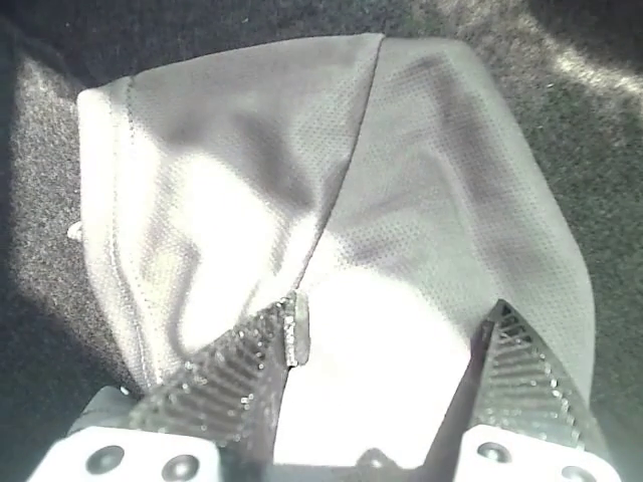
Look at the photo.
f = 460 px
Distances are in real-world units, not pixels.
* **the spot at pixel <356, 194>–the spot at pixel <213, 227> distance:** 2.0 inches
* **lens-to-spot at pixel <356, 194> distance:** 6.1 inches
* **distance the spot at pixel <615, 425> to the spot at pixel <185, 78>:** 7.7 inches
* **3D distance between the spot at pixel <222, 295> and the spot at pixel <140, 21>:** 4.4 inches
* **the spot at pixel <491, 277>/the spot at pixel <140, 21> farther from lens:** The spot at pixel <140, 21>
